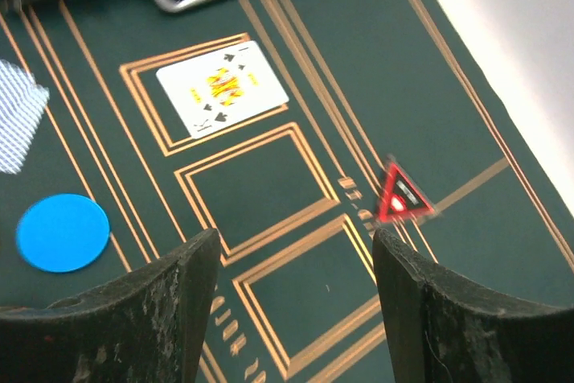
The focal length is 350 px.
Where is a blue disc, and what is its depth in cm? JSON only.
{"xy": [63, 229], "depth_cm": 22.5}
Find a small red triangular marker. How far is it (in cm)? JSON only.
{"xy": [403, 202], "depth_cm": 31.4}
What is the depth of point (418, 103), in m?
0.35
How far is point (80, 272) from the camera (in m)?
0.23
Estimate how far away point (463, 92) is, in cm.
37.9
